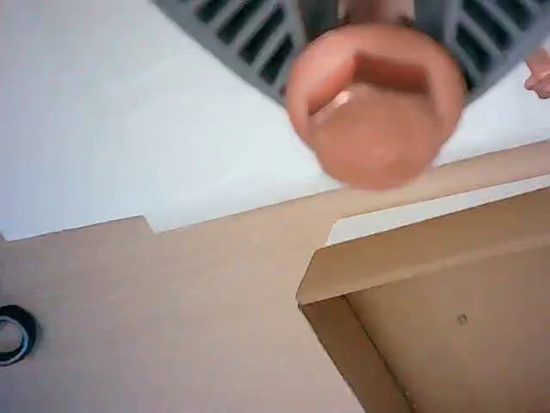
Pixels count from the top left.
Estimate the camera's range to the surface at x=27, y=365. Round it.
11 inches
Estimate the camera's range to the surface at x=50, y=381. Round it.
11 inches
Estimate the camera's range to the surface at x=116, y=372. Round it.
12 inches
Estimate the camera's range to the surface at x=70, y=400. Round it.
11 inches
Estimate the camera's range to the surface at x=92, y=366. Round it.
12 inches
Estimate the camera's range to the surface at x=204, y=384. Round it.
12 inches
